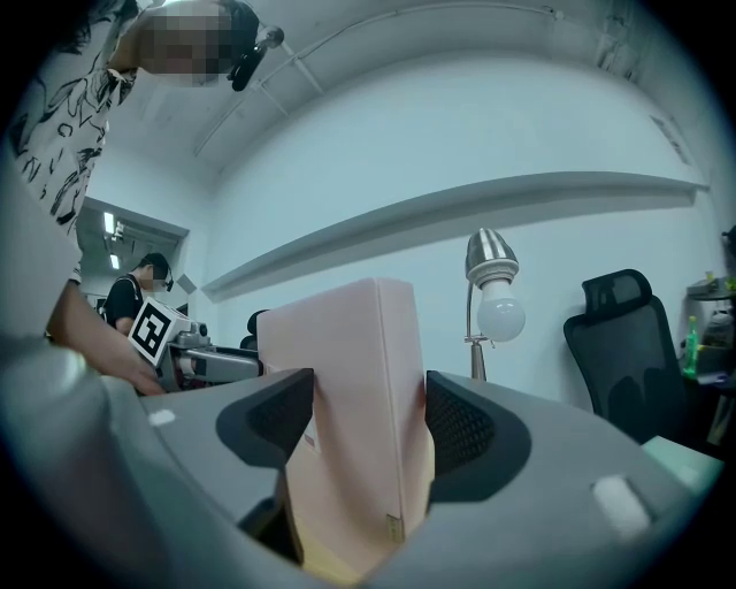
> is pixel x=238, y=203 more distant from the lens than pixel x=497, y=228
yes
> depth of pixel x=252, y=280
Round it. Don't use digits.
one hundred twenty centimetres
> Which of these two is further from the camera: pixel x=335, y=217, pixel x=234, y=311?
pixel x=234, y=311
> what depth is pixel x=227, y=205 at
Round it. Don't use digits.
one hundred thirty-two centimetres
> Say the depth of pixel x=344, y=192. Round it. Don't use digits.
seventy-eight centimetres
